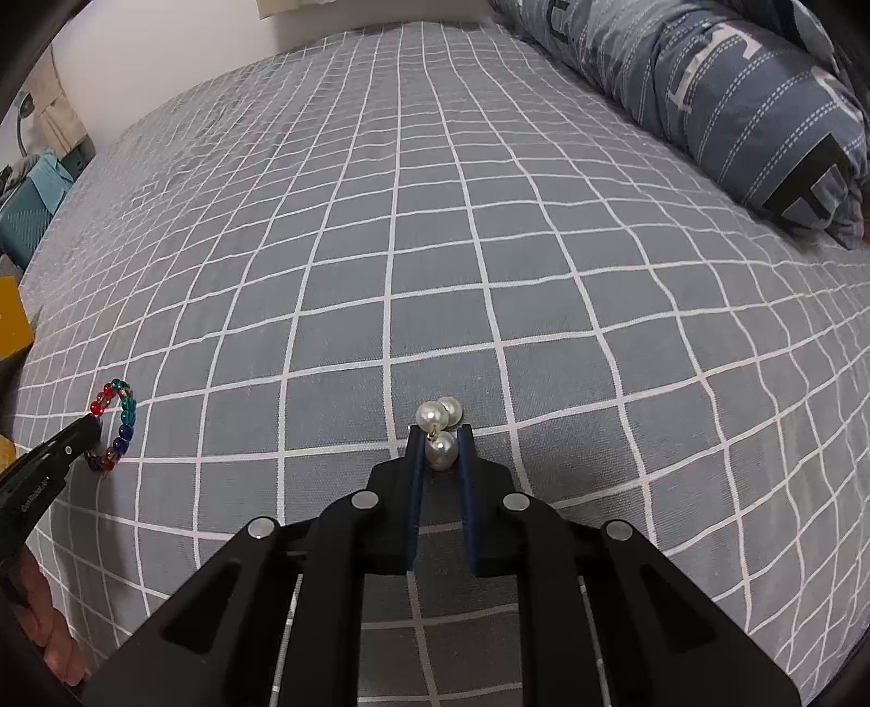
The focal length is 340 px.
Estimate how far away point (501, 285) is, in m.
0.167
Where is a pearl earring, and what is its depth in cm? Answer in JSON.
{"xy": [442, 413], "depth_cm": 12.6}
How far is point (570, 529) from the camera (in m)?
0.072
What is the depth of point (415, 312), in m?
0.161
